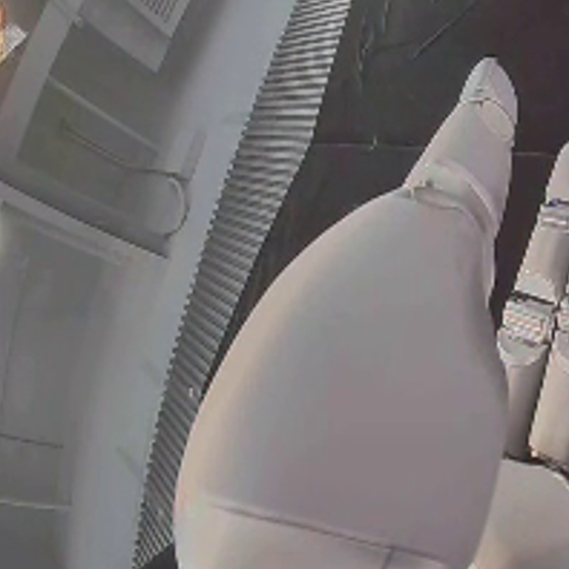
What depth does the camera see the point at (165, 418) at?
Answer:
1.70 m
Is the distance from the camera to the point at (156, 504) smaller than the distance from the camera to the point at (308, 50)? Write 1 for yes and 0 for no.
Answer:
0
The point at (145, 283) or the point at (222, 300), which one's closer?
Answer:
The point at (222, 300)
